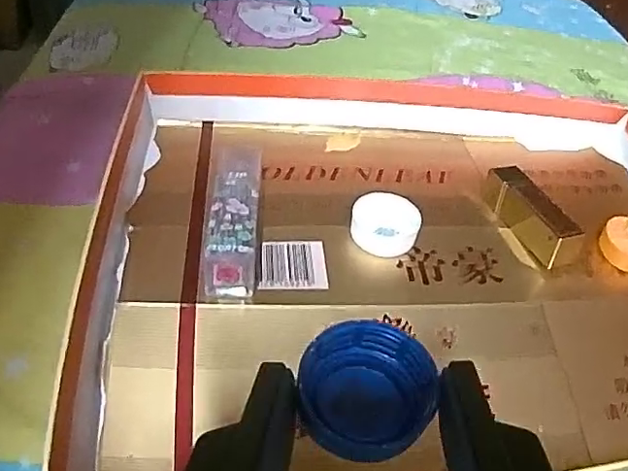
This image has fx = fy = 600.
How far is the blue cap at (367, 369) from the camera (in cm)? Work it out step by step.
Physical size ≈ 3.0 cm
Edge pixels: (367, 319), (367, 461)
Apparent size = 461 - 319 = 142 px
Depth = focal length × physical size / apparent size = 600 × 3.0 / 142 = 12.7 cm
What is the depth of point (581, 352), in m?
0.24
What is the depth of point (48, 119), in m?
0.30
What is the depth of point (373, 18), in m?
0.47
